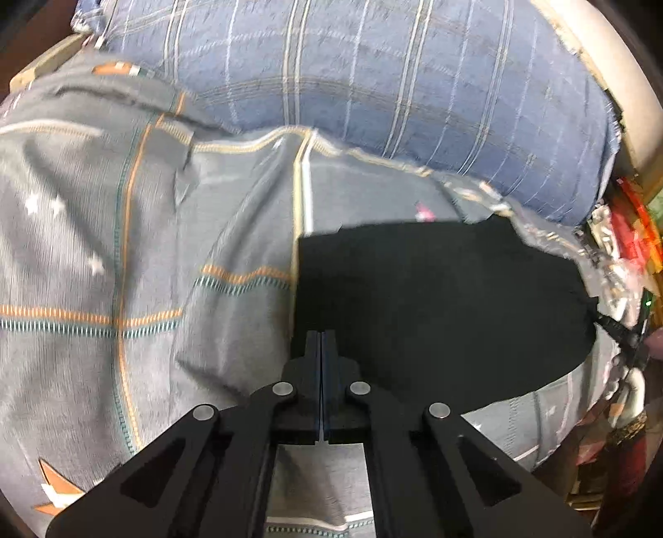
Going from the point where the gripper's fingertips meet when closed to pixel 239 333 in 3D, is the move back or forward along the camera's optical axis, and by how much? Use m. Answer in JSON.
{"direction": "forward", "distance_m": 0.046}

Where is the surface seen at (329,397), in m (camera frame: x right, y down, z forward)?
(0.002, 0.041, 0.076)

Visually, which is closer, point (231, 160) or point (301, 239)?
point (301, 239)

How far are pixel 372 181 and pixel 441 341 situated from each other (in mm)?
208

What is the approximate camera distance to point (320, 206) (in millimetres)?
265

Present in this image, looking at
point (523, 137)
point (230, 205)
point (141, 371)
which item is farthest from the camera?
point (523, 137)

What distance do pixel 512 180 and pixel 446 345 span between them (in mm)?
419

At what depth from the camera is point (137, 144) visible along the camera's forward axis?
0.581 ft

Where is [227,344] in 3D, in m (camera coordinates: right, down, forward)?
(-0.067, 0.051, 0.168)

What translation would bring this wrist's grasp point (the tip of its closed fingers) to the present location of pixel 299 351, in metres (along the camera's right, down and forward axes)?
(-0.016, 0.025, 0.057)

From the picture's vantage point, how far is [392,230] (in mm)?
263

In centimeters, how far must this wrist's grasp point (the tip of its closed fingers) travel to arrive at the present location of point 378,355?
9.1

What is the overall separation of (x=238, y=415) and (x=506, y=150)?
1.736 feet

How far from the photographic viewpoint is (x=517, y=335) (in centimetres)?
22.7

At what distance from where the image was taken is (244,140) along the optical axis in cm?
30.8

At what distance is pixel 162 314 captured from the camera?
186 millimetres

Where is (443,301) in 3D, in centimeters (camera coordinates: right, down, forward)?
(12.0, 2.9, 23.2)

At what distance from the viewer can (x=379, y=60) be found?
0.783ft

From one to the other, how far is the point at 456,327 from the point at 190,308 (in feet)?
0.792

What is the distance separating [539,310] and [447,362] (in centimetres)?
17.5

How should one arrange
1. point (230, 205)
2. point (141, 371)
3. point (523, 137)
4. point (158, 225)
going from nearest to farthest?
point (141, 371) → point (158, 225) → point (230, 205) → point (523, 137)

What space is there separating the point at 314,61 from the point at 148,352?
358mm

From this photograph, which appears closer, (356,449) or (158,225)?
(356,449)

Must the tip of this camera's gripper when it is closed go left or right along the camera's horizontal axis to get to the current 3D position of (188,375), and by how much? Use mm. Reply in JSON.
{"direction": "left", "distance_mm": 96}

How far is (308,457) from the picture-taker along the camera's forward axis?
15.3 cm

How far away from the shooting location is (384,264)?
0.241m
